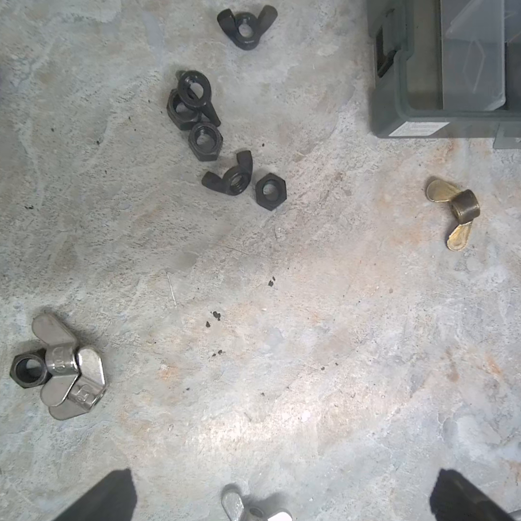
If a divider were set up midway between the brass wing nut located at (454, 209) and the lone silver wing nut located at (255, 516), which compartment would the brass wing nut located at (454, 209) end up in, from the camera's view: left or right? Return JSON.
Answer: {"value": "right"}
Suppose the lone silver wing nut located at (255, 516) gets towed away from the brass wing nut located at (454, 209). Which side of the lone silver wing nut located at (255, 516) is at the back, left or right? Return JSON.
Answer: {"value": "right"}
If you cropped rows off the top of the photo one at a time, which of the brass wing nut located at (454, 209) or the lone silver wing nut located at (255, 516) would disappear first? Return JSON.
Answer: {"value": "the brass wing nut"}
